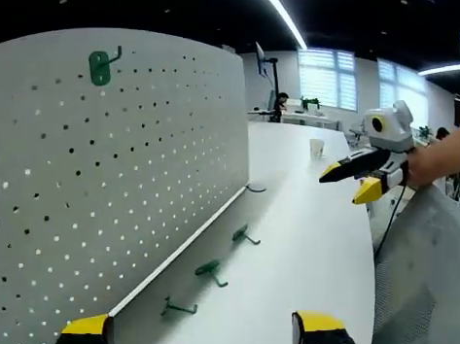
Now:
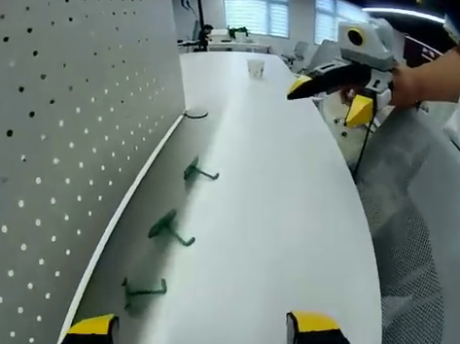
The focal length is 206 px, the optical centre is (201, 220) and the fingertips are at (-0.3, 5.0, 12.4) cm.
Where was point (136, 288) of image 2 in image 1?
[174, 304]
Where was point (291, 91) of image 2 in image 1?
[323, 175]
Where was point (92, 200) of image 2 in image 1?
[151, 245]
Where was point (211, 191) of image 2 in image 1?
[251, 253]
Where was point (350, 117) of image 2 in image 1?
[358, 195]
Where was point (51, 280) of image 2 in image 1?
[102, 289]
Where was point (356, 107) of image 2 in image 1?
[365, 186]
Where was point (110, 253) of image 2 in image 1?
[158, 280]
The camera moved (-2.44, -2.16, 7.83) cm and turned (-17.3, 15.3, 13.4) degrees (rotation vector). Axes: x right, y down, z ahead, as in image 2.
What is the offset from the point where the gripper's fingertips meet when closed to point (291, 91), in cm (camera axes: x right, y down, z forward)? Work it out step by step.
In image 1: (323, 175)
Lens distortion: significant, but it mostly cancels in the depth
Corrected for the turn = (323, 175) rotated by (17.3, -15.3, -13.4) degrees = (248, 90)
Parallax in x = 248 - 291 = -43 px
Pixels from centre = 248 - 201 = 47 px
Depth = (focal length * move right - pixels from centre * move ahead) / parallax = (206 * (-2.44) - 47 * 7.83) / (-43) = (-502.64 - 368.01) / (-43) = -870.65 / (-43) = 20.2 cm
Right of the camera ≈ 11.2 cm
Down from the camera ≈ -16.1 cm
Offset = (right, down, depth) - fingertips = (11.2, -16.1, 20.2) - (-0.3, 5.0, 12.4) = (11.5, -21.1, 7.8) cm
If I closed now, would that point be between the fingertips? no
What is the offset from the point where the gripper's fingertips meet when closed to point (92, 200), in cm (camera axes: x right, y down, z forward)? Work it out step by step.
In image 1: (151, 245)
Lens distortion: too large to triangulate
Estimated depth ≈ 21.2 cm
Right of the camera ≈ -12.4 cm
Down from the camera ≈ -2.3 cm
Offset = (right, down, depth) - fingertips = (-12.4, -2.3, 21.2) - (-0.3, 5.0, 12.4) = (-12.1, -7.3, 8.8) cm
If I closed now, would that point be between the fingertips? no
